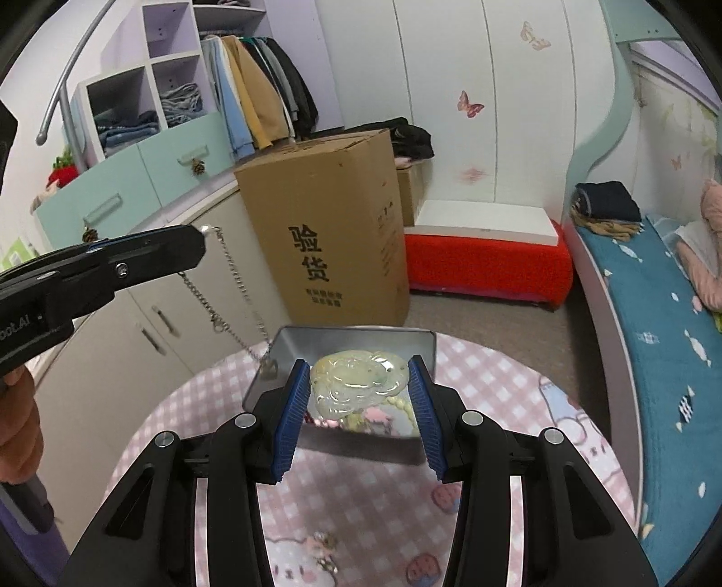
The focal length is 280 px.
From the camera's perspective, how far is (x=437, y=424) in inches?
3.02

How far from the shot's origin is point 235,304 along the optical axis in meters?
0.92

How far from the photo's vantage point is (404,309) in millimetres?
1250

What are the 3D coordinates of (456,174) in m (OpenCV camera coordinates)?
(0.474, -0.591, 1.249)

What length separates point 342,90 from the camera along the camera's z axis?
1.12 metres

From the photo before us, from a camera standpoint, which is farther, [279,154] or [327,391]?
[279,154]

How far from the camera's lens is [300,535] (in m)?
0.16

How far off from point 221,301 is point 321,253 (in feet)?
1.23

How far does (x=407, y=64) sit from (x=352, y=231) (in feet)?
3.00

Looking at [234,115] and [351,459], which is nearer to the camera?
[351,459]

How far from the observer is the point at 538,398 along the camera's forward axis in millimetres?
214

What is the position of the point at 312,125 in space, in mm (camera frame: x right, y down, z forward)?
(-229, -809, 1155)

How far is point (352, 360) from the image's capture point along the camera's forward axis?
0.398ft

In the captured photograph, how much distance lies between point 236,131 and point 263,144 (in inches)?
4.69

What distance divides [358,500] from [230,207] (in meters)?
0.92

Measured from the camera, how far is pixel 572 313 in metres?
1.10

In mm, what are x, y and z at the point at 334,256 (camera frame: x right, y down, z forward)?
(-86, -118, 892)

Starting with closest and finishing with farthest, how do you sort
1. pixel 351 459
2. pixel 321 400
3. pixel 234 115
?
pixel 321 400
pixel 351 459
pixel 234 115

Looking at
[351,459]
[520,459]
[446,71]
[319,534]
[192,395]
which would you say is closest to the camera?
[520,459]

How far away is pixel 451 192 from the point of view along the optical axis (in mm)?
1318

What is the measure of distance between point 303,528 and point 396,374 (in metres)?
0.18

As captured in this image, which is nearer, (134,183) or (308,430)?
(308,430)

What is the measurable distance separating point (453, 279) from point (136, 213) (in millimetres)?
1252
